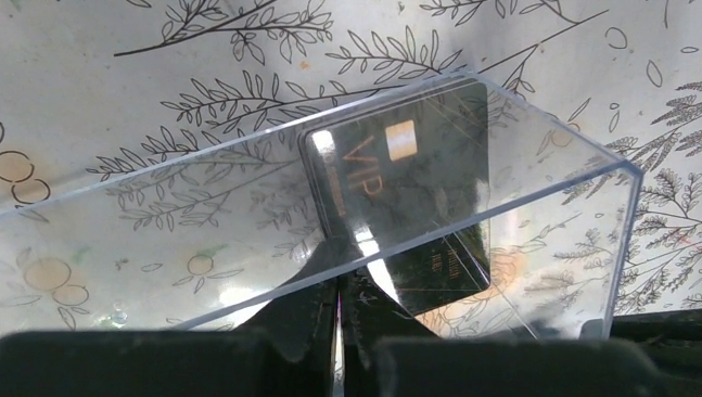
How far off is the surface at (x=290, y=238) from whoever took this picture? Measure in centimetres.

15.3

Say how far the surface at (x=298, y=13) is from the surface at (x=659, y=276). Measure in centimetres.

21.7

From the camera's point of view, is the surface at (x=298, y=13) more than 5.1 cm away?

Yep

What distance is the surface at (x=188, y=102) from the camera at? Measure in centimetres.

12.0

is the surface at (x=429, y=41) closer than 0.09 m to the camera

Nope

